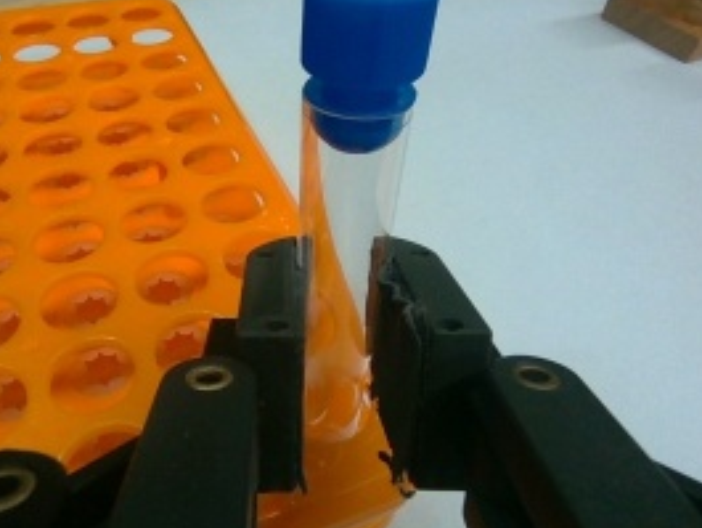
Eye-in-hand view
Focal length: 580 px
Of the surface at [364, 287] and the surface at [86, 290], the one sitting further away is the surface at [86, 290].
In the real scene, the blue-capped test tube @ [356, 176] and the surface at [364, 287] are separated by nineteen millimetres, point to point.
Along the camera's viewing axis, the blue-capped test tube @ [356, 176] is seventy-eight millimetres out.
